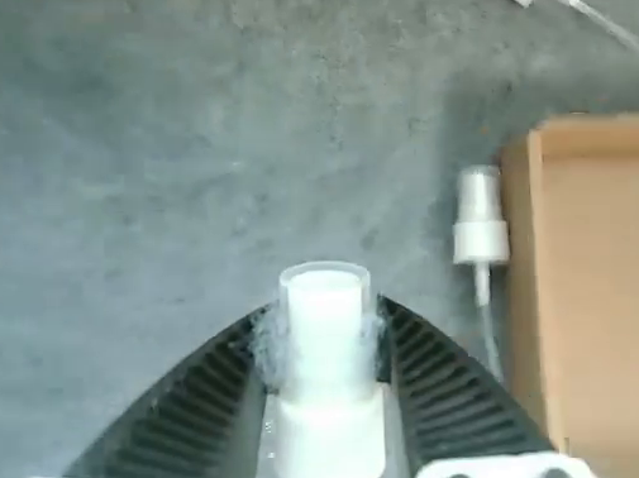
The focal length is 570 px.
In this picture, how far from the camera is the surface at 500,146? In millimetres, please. Roughly 249 mm
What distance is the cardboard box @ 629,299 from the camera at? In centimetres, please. Roughly 24.7 cm
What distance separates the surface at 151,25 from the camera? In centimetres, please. Roughly 25.0 cm
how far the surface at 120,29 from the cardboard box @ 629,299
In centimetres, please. Roughly 24.9 cm
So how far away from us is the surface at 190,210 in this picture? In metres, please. Roughly 0.248 m
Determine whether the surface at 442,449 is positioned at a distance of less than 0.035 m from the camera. No
